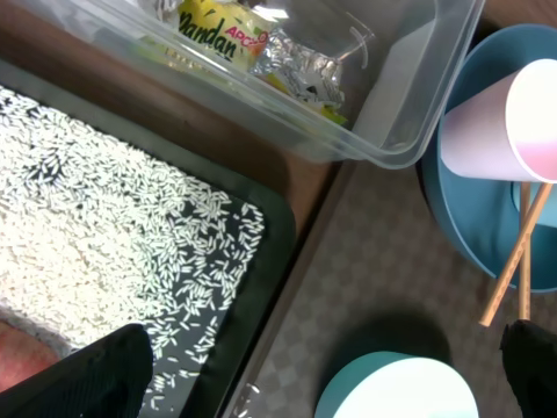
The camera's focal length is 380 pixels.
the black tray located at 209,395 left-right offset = left: 73 mm
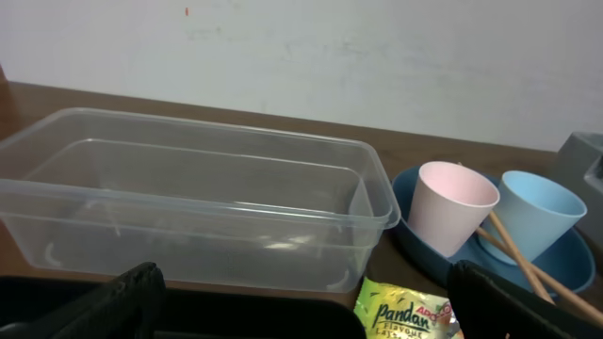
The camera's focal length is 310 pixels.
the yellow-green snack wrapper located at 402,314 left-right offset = right: 77 mm
